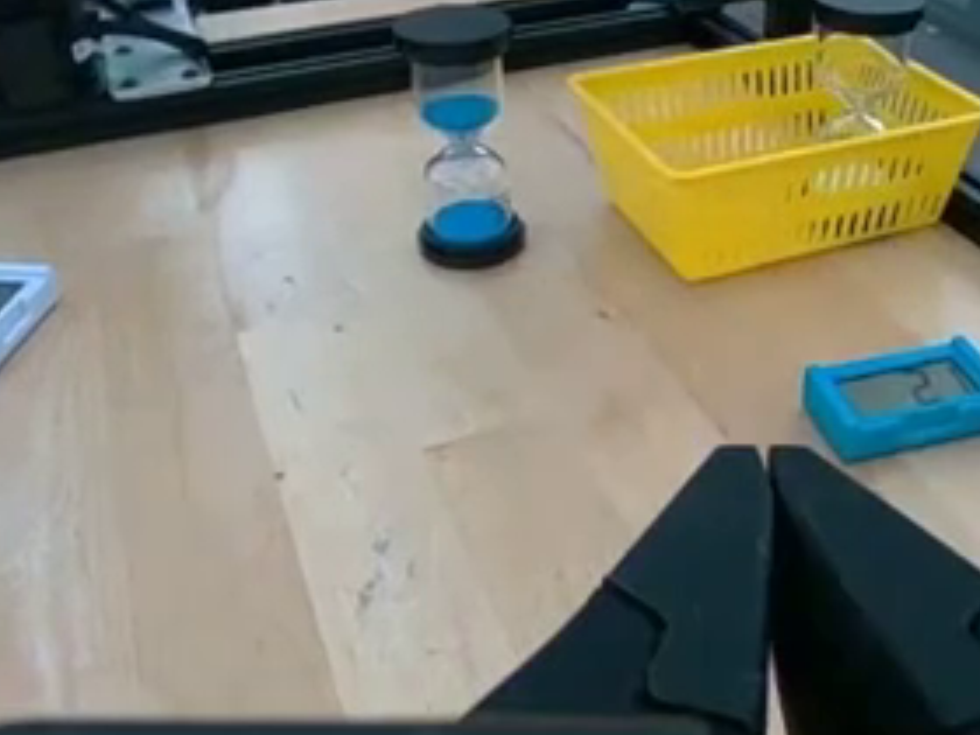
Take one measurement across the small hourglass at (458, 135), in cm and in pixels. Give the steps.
True size: about 10.6 cm
Edge pixels: (450, 7), (468, 269)
Size in the image = sqrt((468 - 450)^2 + (269 - 7)^2) = 263 px
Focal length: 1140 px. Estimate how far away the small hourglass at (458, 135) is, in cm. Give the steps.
Depth = focal length * true size / size in the image = 1140 * 10.6 / 263 = 45.9 cm
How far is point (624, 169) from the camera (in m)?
0.47
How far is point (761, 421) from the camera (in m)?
0.39
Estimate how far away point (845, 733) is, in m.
0.08
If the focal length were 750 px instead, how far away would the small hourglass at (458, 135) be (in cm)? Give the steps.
Depth = focal length * true size / size in the image = 750 * 10.6 / 263 = 30.2 cm
